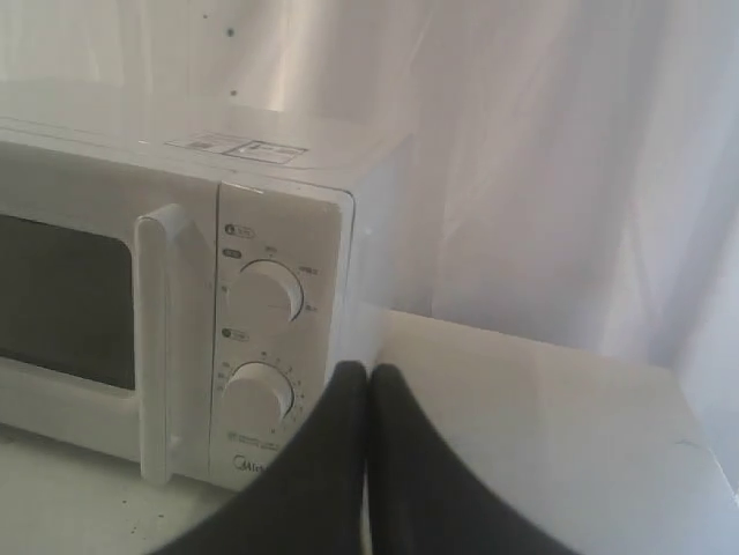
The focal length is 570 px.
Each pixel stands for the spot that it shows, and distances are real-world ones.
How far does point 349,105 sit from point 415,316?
31.4 cm

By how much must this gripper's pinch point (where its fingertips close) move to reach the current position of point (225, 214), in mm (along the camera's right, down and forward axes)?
(-90, -56, 241)

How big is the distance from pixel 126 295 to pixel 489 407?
1.309 feet

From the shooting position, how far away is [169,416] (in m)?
0.412

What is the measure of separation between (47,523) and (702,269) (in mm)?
762

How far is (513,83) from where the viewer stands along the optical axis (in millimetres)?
739

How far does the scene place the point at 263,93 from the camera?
0.833 meters

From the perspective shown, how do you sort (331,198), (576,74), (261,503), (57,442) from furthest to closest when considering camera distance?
(576,74) > (57,442) > (331,198) > (261,503)

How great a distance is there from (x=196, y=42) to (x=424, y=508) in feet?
2.883

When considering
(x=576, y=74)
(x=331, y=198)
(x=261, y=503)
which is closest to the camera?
(x=261, y=503)

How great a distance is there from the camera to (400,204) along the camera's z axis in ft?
1.958

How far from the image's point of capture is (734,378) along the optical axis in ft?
2.520

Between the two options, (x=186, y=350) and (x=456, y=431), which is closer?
(x=186, y=350)

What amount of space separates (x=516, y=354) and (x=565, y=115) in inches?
12.42

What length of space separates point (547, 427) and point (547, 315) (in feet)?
0.821

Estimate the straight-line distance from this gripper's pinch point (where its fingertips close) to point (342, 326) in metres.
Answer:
0.299

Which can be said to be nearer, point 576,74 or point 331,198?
point 331,198

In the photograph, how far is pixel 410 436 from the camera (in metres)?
0.087

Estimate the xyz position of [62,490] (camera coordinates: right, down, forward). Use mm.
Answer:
(-237, 185, 447)

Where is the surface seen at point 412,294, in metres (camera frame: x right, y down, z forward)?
(0.068, 0.064, 0.872)

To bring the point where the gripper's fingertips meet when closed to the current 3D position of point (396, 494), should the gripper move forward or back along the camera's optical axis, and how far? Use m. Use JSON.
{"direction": "back", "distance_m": 0.049}

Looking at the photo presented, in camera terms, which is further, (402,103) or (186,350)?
(402,103)

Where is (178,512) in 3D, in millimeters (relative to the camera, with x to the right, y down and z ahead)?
(-147, 200, 443)

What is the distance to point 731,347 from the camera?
0.757 metres

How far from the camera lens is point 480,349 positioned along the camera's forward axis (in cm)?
75.1

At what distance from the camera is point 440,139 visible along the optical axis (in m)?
0.788

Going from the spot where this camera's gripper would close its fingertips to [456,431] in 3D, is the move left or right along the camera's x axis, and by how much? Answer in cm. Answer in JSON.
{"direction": "right", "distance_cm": 9.0}
